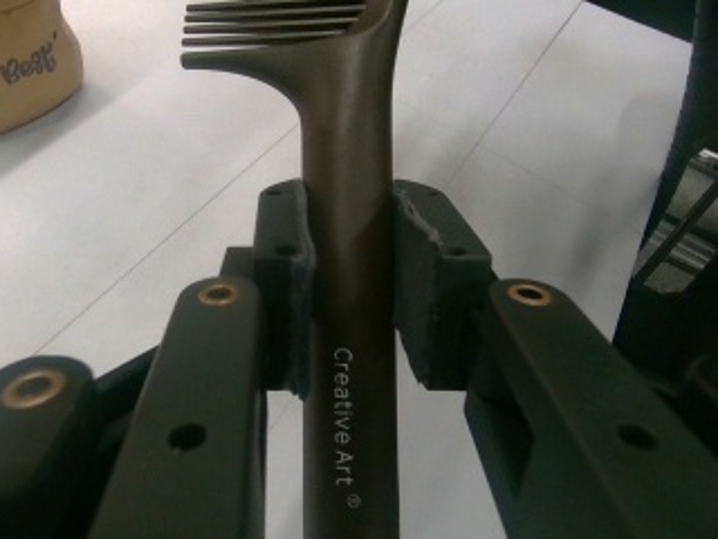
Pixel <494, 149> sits 0.31 meters from the camera.
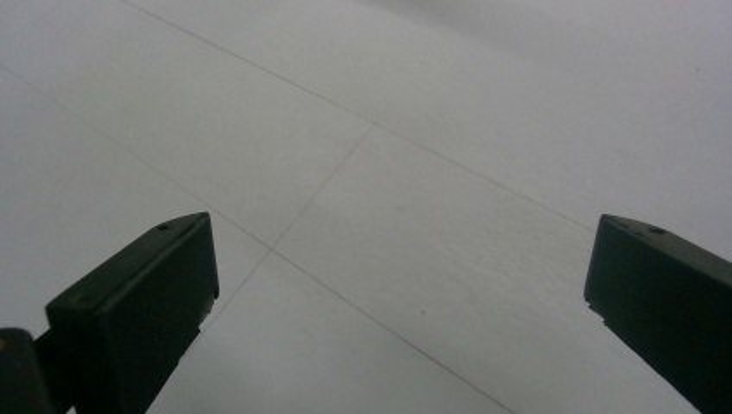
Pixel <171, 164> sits 0.21 meters from the camera.
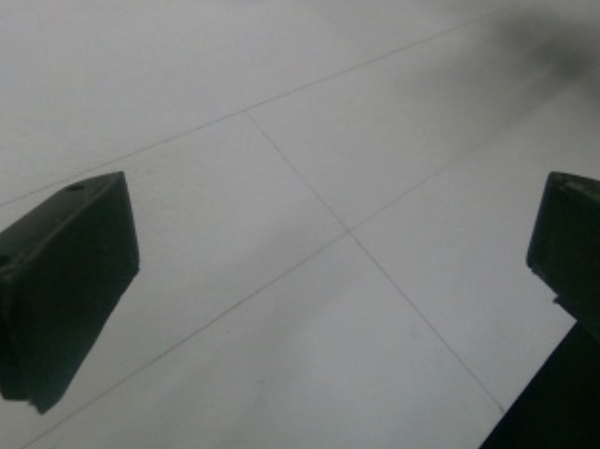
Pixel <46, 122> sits 0.20 meters from the camera.
